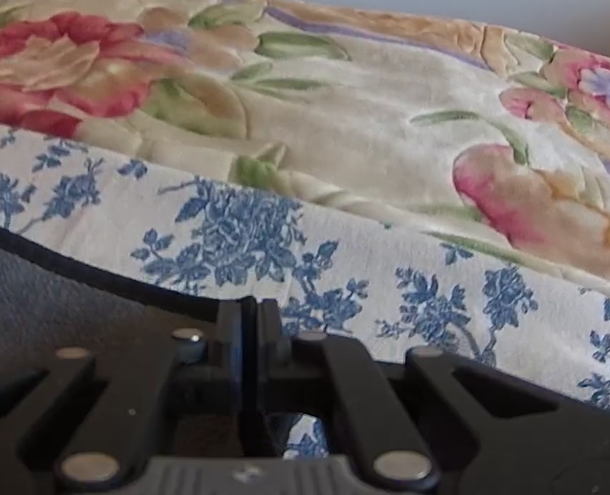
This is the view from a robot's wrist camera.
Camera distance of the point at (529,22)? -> About 124.3 centimeters.
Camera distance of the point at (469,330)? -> About 23.1 centimeters.
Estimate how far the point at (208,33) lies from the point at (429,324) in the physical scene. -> About 43.2 centimeters.
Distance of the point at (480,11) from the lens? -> About 125.5 centimeters.
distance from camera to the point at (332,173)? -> About 35.0 centimeters.
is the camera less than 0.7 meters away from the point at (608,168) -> Yes.
